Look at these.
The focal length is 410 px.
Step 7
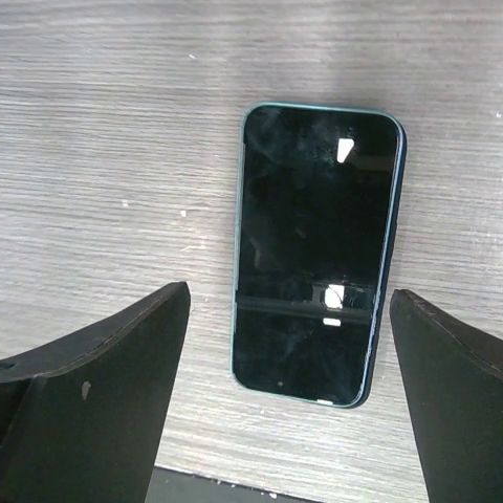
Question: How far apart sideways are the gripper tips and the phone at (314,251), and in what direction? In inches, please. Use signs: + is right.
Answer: 0.5

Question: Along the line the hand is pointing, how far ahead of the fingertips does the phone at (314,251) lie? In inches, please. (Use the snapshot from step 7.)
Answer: 1.6

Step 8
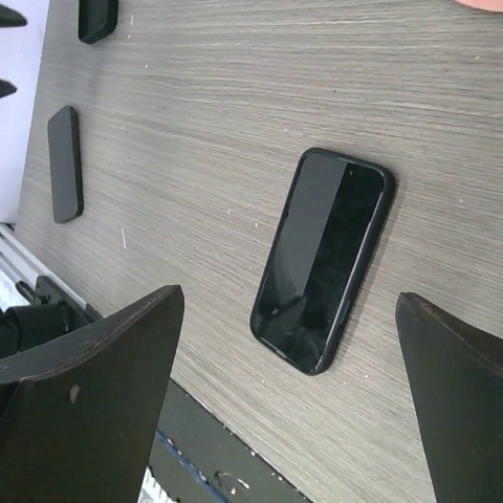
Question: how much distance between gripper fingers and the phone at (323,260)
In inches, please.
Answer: 5.2

